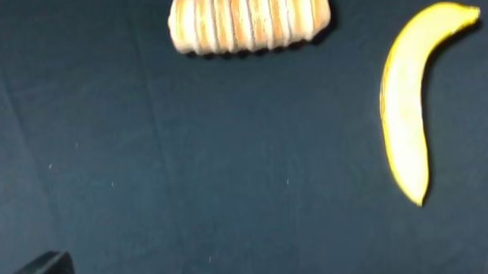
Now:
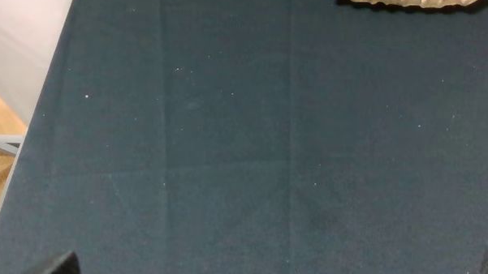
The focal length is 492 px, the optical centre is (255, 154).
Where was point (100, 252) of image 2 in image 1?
out of view
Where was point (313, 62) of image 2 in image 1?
[180, 130]
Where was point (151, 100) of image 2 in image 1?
[32, 208]
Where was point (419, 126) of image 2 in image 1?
[287, 181]
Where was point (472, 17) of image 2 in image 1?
[319, 47]
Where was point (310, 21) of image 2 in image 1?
[166, 79]
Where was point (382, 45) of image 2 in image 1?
[241, 97]
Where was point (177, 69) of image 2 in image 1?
[47, 165]
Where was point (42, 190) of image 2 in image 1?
out of view
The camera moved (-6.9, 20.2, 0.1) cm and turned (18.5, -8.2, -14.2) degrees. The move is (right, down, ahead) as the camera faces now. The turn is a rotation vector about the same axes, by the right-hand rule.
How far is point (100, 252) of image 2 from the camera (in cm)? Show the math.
In image 1: out of view, so can't triangulate
Depth ≈ 38.0 cm
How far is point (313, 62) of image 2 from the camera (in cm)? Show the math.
In image 1: (180, 130)
Lens distortion: small
Corrected for the turn = (180, 130) rotated by (-18.5, 8.2, 14.2) degrees = (238, 281)
Shift in y = 281 - 62 = 219 px
Pixels from centre = 281 - 154 = 127 px
Depth = (focal length · move down - pixels from centre · move ahead) / shift = (492 · 20.2 - 127 · 0.1) / 219 = (9938.4 - 12.7) / 219 = 9925.7 / 219 = 45.3 cm
